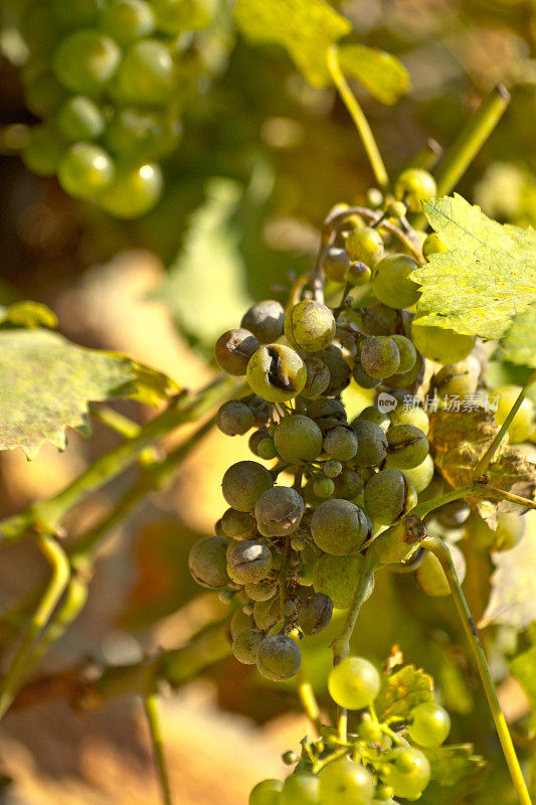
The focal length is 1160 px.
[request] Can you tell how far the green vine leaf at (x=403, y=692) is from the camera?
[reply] About 0.262 metres.
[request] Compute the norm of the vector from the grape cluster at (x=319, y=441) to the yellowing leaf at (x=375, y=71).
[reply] About 0.175 metres.
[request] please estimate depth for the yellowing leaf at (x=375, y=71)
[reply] About 0.380 metres.
